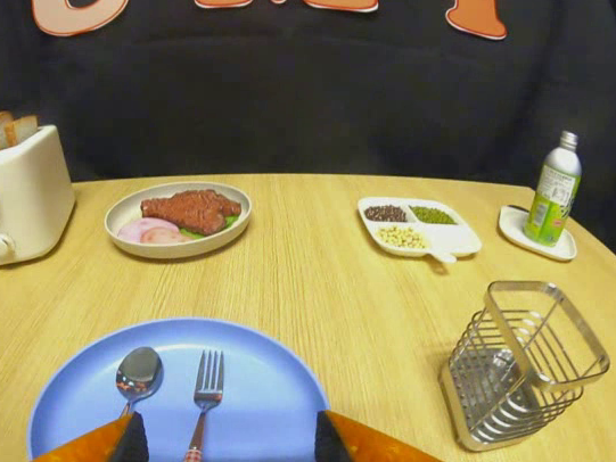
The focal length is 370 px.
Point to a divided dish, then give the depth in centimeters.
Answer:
[417, 228], 48.8 centimeters

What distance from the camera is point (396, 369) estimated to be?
284 mm

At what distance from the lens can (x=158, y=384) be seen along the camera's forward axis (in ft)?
0.79

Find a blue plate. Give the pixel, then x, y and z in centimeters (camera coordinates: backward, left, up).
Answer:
(279, 402), at (-24.0, 1.6, -14.0)

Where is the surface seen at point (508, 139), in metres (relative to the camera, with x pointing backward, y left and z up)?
(-0.775, -0.486, 0.257)

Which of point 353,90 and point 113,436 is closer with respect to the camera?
point 113,436

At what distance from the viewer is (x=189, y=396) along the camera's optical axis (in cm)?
23.9

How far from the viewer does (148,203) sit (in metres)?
0.51

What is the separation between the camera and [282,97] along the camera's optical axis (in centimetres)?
71.1

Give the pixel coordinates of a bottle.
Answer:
(555, 188)

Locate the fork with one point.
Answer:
(191, 459)

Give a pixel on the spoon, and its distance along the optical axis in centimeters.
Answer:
(138, 374), 23.7 centimeters

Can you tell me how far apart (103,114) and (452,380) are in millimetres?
841

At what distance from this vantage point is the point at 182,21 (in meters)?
0.61

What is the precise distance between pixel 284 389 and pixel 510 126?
83.2 centimetres

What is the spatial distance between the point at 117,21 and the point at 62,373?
0.78m

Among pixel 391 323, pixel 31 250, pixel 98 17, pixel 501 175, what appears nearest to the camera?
pixel 391 323

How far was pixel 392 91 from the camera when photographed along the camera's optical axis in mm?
714

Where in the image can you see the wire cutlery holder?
(522, 362)

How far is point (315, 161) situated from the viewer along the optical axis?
779mm

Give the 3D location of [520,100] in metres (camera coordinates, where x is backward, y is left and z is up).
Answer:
(-0.726, -0.518, 0.360)

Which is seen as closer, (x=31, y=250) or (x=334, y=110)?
(x=31, y=250)

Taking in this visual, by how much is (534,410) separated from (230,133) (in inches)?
28.88
